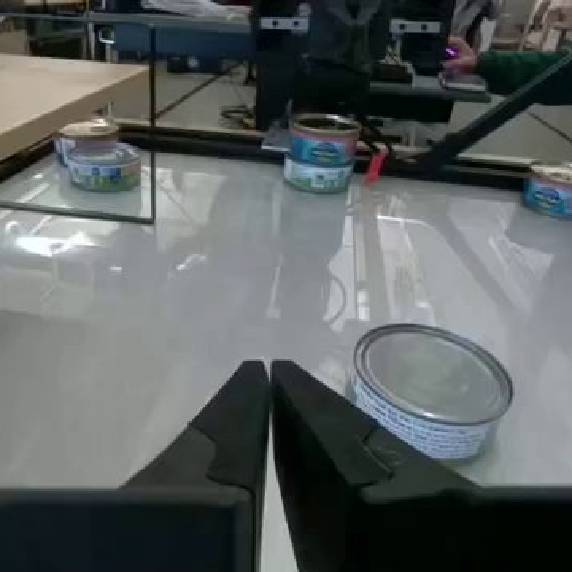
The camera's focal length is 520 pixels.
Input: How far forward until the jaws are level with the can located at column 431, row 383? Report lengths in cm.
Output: The can located at column 431, row 383 is 15.0 centimetres ahead.
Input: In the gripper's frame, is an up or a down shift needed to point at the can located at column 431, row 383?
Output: Move down.
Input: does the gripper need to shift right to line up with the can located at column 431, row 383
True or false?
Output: true
